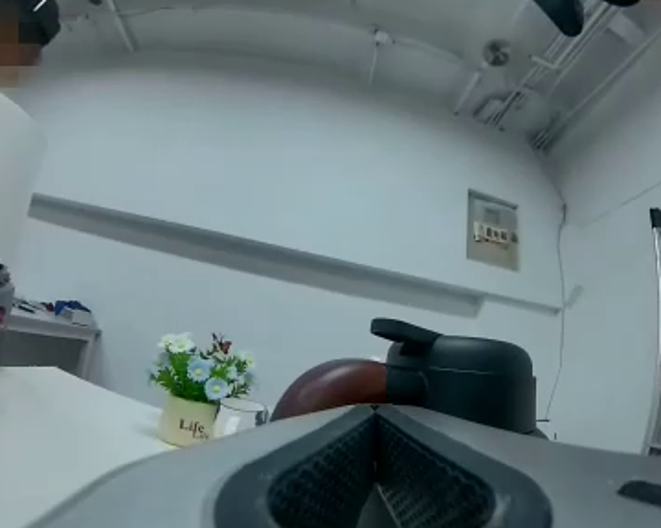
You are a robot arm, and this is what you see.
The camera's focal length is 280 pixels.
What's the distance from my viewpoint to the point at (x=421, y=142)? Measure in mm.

1966

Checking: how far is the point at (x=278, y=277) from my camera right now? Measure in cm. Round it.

170

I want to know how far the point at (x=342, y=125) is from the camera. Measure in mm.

1931

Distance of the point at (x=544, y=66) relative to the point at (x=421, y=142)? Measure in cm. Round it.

120

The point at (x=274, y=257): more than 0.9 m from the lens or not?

Yes.

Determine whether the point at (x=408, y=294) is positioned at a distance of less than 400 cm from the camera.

Yes.

